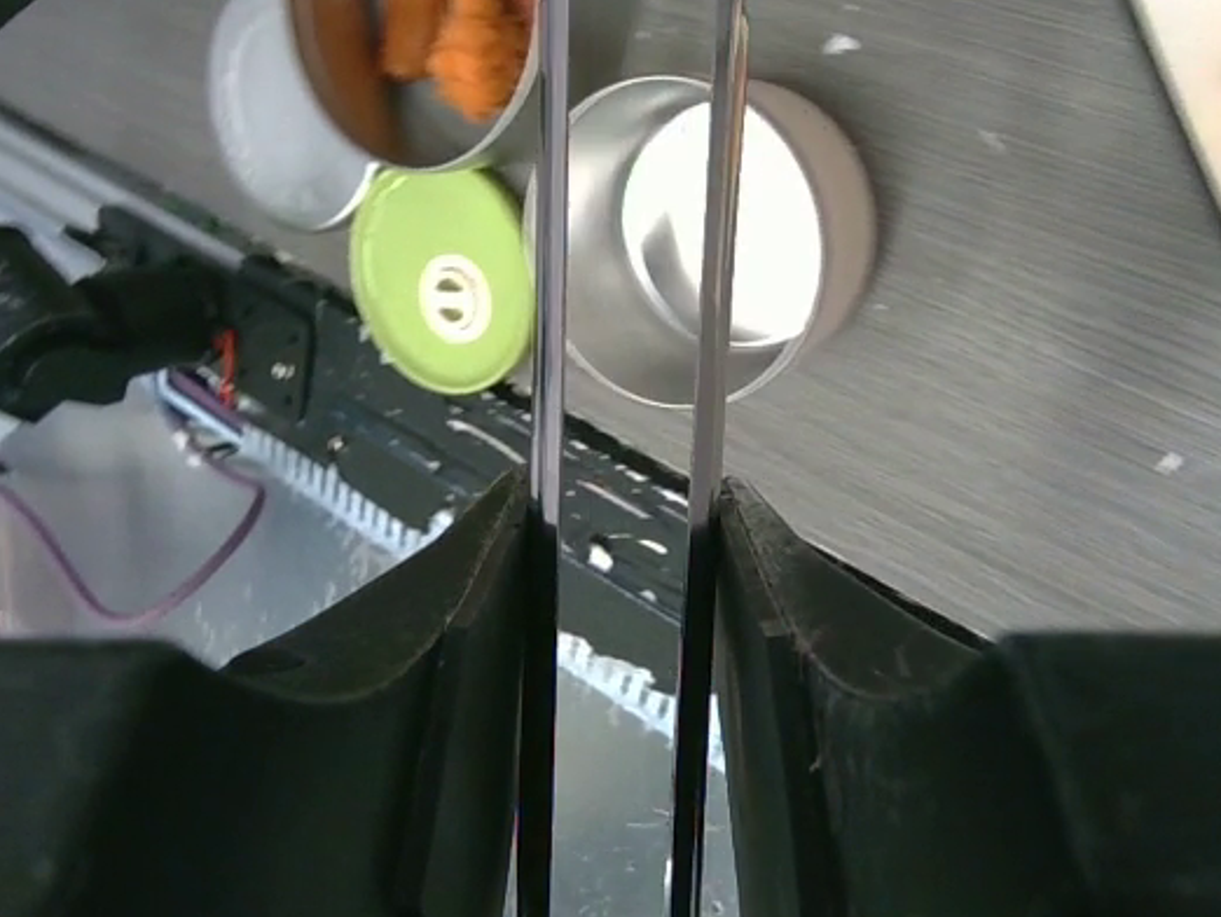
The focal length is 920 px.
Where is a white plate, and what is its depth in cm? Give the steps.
Location: (288, 157)
Edges: (222, 10), (330, 226)
Apparent size = sqrt((330 - 222)**2 + (226 - 10)**2) = 241 px
True size ~ 12.5 cm
Distance = focal length * true size / apparent size = 920 * 12.5 / 241 = 47.7 cm
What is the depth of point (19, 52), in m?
0.600
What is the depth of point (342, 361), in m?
0.509
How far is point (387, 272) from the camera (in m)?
0.458
